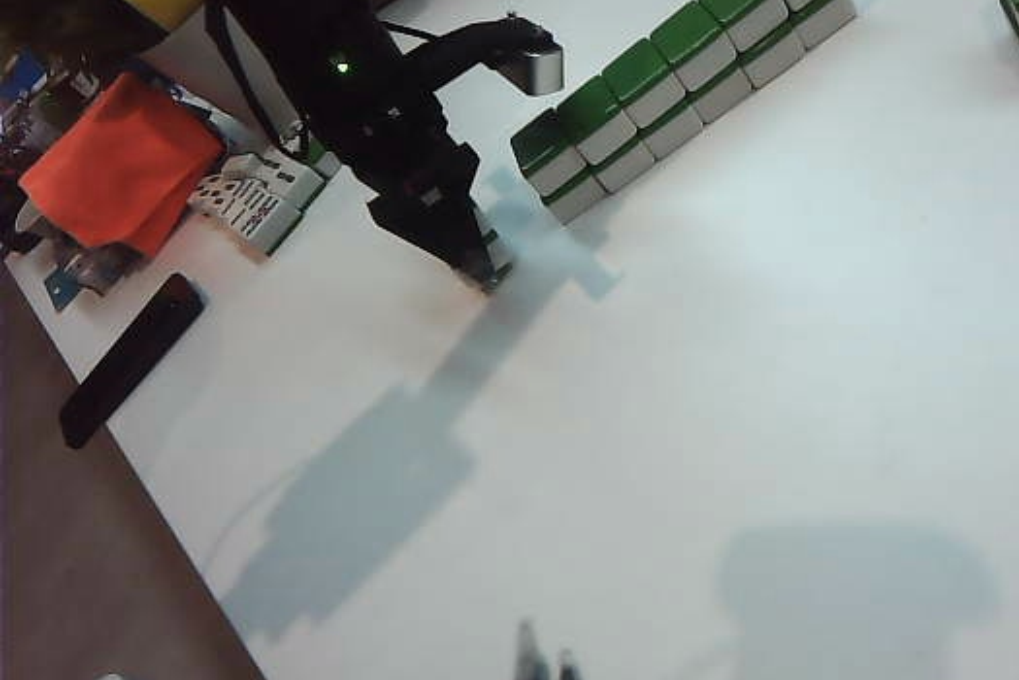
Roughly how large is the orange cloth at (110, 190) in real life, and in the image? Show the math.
True span ~ 15.7 cm
Endpoints: (71, 234), (182, 109)
Span in pixels = sqrt((182 - 71)**2 + (234 - 109)**2) = 167 px
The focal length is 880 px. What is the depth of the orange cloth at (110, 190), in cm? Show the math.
Depth = focal length * true span / span in pixels = 880 * 15.7 / 167 = 82.7 cm
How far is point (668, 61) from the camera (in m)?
0.465
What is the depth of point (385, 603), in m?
0.419
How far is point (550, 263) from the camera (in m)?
0.502
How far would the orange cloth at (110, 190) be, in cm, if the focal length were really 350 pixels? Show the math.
Depth = focal length * true span / span in pixels = 350 * 15.7 / 167 = 32.9 cm
